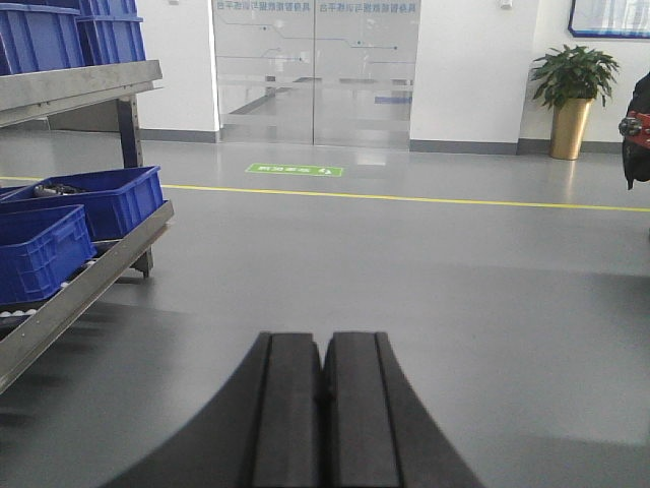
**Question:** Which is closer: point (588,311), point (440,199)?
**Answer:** Point (588,311).

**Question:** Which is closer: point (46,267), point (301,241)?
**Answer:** Point (46,267).

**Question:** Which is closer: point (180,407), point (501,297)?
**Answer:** Point (180,407).

